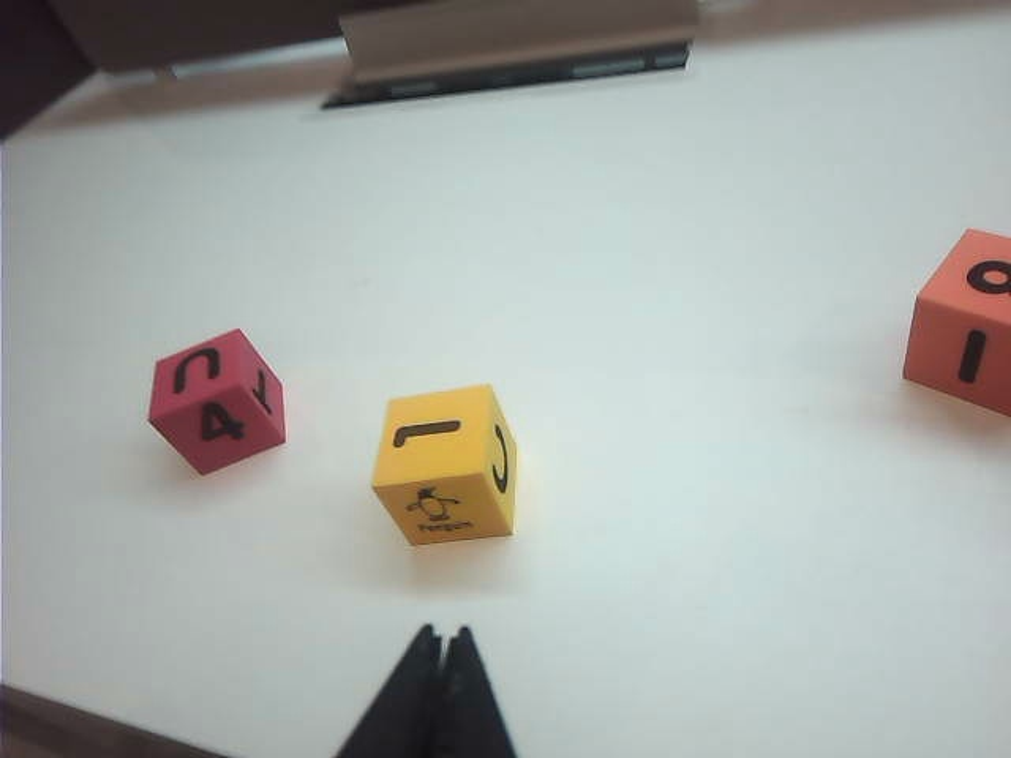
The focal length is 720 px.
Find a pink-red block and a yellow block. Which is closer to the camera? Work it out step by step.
Pink-red block: pixel (218, 400), depth ≈ 37.8 cm
Yellow block: pixel (446, 465), depth ≈ 30.2 cm
Depths: 30.2 < 37.8
Answer: yellow block
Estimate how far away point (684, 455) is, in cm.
33.4
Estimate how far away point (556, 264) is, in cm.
45.9
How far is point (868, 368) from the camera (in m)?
0.342
